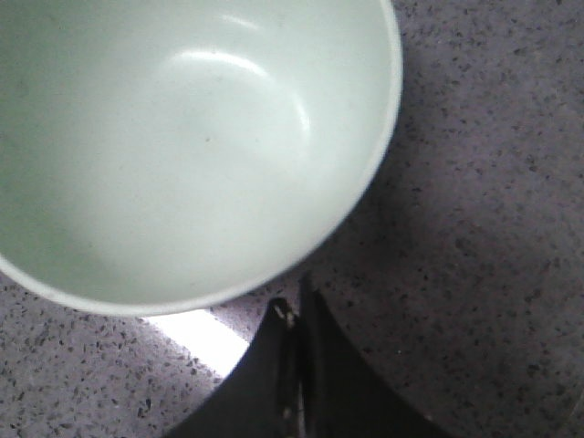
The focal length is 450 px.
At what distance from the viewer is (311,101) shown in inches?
6.59

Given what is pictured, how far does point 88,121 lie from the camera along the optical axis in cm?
16.9

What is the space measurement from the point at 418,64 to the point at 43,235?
0.150 metres

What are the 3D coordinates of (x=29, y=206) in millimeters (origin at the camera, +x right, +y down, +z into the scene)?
(-80, -1, 140)

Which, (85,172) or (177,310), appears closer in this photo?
(177,310)

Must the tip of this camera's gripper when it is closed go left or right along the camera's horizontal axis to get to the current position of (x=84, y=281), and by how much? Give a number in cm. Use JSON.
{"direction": "left", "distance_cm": 5.9}

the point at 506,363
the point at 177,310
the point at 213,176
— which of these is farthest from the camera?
the point at 213,176

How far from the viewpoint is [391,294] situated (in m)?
0.162

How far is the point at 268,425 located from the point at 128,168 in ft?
0.432

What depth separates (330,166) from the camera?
0.154 metres

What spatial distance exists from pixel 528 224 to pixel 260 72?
11.5 cm

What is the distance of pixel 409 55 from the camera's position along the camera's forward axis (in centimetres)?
18.5

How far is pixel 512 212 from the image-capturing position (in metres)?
0.165

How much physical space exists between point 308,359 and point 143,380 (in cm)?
9.9

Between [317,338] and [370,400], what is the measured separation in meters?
0.021

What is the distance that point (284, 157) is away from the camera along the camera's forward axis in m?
0.171

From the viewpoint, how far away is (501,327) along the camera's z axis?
0.156 meters

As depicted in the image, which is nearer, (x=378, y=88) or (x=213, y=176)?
(x=378, y=88)

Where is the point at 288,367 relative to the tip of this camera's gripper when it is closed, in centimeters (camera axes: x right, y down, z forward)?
(-0.3, -0.3, -3.4)

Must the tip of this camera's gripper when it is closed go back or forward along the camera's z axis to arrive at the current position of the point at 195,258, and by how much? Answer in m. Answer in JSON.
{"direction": "forward", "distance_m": 0.041}

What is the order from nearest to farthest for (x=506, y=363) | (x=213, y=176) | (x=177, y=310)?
(x=177, y=310), (x=506, y=363), (x=213, y=176)

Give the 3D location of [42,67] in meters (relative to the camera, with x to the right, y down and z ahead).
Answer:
(-0.084, -0.048, 0.155)

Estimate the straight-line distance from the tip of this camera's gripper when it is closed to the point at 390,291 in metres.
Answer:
0.056

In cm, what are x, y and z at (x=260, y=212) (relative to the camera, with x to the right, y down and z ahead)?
(-1.1, 0.1, 16.6)

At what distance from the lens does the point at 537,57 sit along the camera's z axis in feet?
0.588

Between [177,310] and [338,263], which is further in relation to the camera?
[338,263]

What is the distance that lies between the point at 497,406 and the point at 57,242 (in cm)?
15.0
